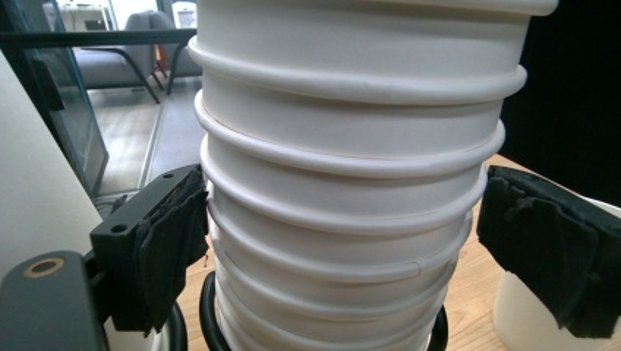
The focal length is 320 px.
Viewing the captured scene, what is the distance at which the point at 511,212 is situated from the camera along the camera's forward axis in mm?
85

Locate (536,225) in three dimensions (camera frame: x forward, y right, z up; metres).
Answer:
(0.080, 0.057, -0.013)

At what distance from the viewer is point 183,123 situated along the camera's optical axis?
8.292 ft

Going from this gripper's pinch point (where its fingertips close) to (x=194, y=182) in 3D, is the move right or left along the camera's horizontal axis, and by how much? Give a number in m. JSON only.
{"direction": "left", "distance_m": 0.043}

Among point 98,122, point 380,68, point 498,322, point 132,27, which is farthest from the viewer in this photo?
point 132,27

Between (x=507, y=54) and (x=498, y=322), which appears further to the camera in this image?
(x=498, y=322)

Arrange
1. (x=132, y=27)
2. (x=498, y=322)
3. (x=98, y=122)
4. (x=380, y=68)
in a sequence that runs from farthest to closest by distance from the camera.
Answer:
(x=132, y=27), (x=98, y=122), (x=498, y=322), (x=380, y=68)

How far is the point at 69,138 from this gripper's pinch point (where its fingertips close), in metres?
1.510

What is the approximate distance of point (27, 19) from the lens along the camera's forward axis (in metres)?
1.061

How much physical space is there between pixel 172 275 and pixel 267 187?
0.039 m

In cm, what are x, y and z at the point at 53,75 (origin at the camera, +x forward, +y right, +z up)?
(122.5, -99.9, 39.1)

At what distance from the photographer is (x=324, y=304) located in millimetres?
70

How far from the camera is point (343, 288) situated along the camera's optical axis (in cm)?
6.8

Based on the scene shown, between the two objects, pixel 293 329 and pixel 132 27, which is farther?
pixel 132 27

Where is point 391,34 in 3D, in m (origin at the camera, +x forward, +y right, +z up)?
(0.046, 0.012, 0.021)

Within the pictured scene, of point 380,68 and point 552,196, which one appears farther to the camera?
point 552,196

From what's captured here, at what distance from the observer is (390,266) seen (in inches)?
2.57

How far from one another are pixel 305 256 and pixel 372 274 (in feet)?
0.046

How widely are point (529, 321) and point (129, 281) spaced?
0.888 ft

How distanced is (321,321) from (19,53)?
4.358ft

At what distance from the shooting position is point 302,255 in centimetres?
6.5

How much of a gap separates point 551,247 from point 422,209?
4.1cm

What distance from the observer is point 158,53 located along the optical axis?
3355 mm

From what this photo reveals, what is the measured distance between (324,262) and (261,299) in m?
0.022

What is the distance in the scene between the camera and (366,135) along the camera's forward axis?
0.172 feet

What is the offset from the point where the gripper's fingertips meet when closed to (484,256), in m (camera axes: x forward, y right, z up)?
(0.222, 0.175, -0.079)

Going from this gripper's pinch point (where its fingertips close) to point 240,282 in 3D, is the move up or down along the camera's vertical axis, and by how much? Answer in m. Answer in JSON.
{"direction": "down", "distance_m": 0.018}
